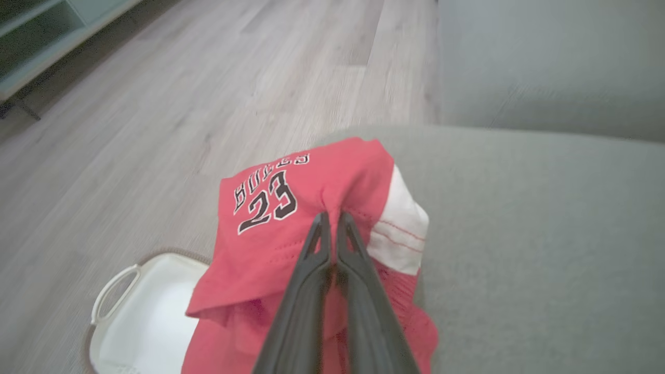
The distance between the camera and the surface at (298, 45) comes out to 46 inches.
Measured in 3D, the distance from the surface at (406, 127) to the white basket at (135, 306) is 23 inches.
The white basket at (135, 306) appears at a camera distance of 19 inches.
